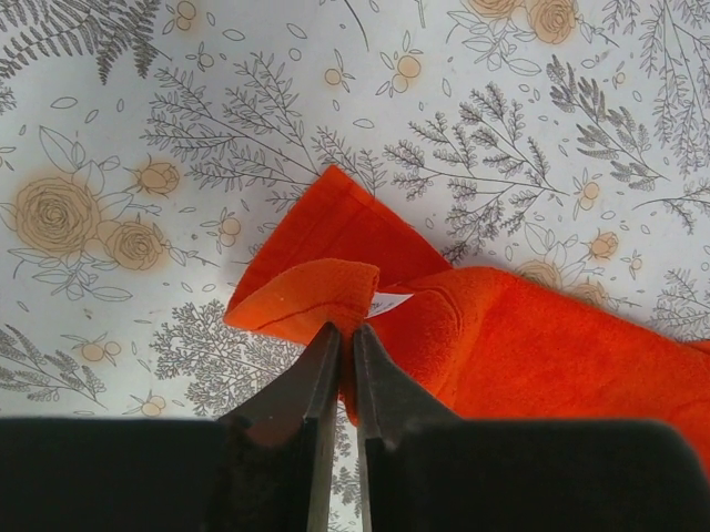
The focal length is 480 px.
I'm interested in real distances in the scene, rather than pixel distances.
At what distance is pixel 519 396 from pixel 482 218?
123 mm

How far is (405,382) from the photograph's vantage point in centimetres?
9.5

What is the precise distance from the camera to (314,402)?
0.084 m

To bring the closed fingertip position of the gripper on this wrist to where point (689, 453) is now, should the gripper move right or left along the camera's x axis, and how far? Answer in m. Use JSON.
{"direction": "right", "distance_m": 0.026}

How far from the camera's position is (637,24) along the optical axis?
27.8 cm

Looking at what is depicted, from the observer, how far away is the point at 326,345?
119 mm

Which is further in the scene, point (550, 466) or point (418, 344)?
point (418, 344)

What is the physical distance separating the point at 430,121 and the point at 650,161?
14.8 centimetres

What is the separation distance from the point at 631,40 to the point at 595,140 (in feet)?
0.195

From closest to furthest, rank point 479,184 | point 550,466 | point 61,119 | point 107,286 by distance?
point 550,466, point 61,119, point 107,286, point 479,184

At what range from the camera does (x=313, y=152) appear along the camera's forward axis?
26.2 centimetres

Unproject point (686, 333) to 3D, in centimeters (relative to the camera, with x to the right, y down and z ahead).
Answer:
(23.7, 4.8, 33.8)

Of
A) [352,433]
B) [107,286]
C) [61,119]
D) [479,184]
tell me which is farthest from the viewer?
[352,433]

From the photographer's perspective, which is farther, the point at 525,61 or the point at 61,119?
the point at 525,61

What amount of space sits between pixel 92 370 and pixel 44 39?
17.3 centimetres

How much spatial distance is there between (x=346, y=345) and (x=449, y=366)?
157mm

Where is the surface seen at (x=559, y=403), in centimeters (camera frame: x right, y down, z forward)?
(13.9, 9.4, 32.2)

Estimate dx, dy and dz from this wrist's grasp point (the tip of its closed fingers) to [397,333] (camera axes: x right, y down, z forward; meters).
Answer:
(0.027, 0.017, 0.122)

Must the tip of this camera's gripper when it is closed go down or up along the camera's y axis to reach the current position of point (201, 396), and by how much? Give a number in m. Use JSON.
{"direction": "down", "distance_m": 0.057}

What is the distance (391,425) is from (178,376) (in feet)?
0.777

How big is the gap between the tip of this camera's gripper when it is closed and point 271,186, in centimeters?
13.7

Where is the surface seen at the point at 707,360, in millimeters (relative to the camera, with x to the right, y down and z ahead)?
(250, 67, 334)

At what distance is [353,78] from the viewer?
256 mm

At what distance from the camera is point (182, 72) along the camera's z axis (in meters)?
0.241

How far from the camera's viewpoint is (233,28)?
24.0 centimetres

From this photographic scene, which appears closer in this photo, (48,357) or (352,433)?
(48,357)

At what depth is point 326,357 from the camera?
11.0 centimetres
